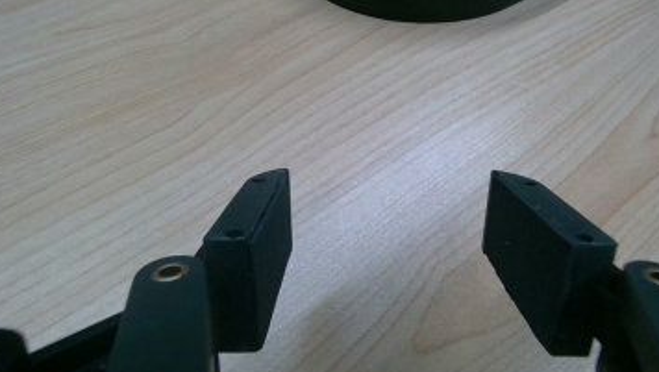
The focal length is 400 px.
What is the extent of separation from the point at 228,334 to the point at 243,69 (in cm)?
13.8

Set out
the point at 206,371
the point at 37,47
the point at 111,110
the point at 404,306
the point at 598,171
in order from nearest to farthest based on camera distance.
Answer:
the point at 206,371
the point at 404,306
the point at 598,171
the point at 111,110
the point at 37,47

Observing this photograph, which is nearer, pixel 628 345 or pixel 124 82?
pixel 628 345

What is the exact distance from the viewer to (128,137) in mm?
166

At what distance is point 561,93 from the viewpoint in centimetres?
16.6

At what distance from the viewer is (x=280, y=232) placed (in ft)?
0.301

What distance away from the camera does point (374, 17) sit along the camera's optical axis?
0.202 m

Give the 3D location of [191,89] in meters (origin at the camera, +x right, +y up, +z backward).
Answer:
(-0.061, 0.043, -0.180)

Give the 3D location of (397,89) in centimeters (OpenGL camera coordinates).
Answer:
(3.0, 4.2, -17.3)

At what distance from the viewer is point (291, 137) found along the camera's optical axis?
162 mm

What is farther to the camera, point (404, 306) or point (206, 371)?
point (404, 306)

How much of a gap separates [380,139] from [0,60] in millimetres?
188

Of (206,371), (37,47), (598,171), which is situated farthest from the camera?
(37,47)

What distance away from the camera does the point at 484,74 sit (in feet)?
0.574

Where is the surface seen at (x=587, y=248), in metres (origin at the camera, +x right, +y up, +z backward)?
(0.044, -0.011, -0.066)

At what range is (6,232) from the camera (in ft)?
0.478

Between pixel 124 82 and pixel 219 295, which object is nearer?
pixel 219 295

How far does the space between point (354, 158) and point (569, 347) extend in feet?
0.322

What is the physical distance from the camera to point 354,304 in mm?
124

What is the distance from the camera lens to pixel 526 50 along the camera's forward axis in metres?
0.182

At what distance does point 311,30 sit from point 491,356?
0.162 meters

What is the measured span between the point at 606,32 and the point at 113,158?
0.230 metres

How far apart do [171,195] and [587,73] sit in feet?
0.599
